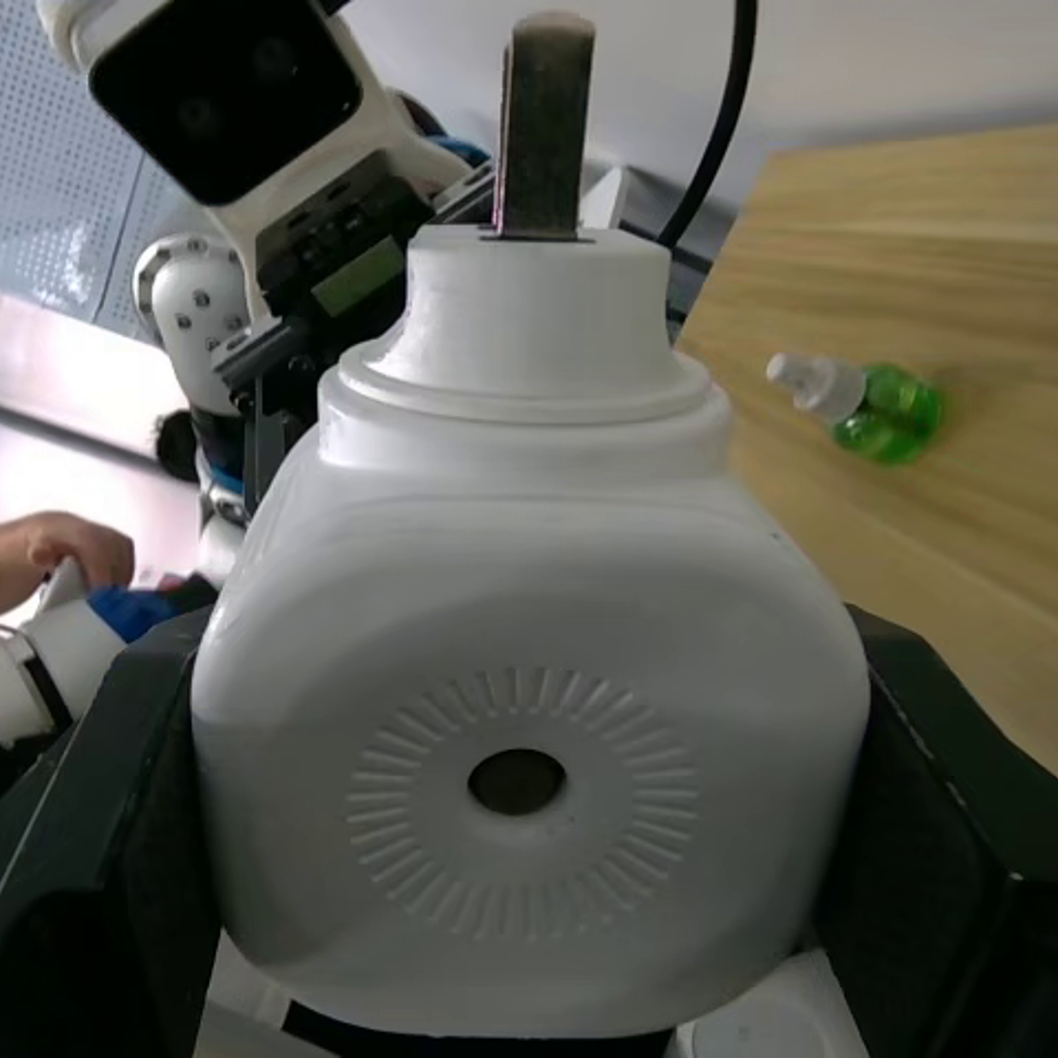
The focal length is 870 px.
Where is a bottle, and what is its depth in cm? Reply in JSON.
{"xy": [878, 408], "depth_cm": 39.3}
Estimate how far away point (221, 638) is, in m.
0.07
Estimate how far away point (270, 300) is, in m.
0.19
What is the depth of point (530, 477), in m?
0.07
